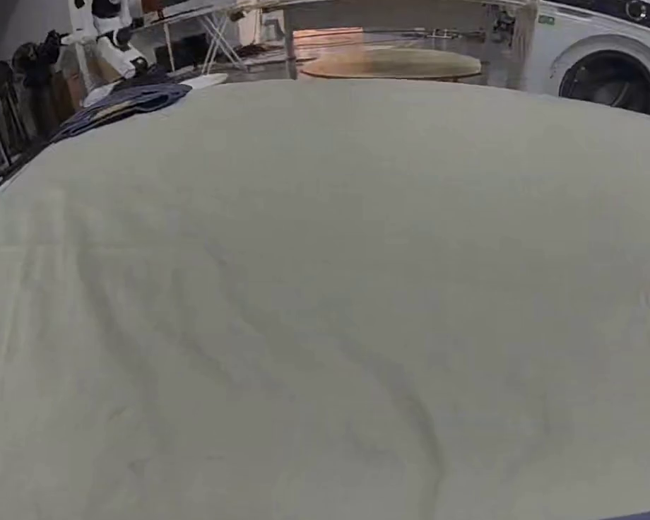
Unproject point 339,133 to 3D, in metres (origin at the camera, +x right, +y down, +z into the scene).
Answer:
(0.012, -0.165, 0.519)

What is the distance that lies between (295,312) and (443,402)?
11.3 centimetres

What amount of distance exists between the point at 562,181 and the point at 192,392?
399 millimetres

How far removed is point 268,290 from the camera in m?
0.28

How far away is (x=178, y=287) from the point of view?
30.1 cm

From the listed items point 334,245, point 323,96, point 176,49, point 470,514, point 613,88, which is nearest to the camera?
point 470,514

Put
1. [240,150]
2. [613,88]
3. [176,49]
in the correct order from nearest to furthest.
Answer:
[240,150] < [613,88] < [176,49]

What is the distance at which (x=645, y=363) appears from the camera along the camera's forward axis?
0.19 metres

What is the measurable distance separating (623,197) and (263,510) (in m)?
0.44

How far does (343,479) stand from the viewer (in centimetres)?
17.1

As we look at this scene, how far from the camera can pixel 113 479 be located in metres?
0.19

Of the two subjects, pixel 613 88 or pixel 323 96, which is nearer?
pixel 323 96

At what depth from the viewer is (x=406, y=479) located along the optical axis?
0.17m

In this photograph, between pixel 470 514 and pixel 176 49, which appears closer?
pixel 470 514

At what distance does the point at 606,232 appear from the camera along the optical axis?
303mm

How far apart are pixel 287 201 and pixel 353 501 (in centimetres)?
27.8

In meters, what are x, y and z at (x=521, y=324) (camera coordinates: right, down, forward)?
(0.123, 0.038, 0.230)

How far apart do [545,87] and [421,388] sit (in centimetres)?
128.2

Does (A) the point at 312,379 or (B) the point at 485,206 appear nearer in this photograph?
(A) the point at 312,379

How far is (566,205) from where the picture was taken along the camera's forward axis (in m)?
0.34

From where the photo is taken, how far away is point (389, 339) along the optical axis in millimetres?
235

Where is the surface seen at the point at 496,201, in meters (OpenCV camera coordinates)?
(0.155, -0.060, 0.352)

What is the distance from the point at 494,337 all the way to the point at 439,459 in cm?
8.9
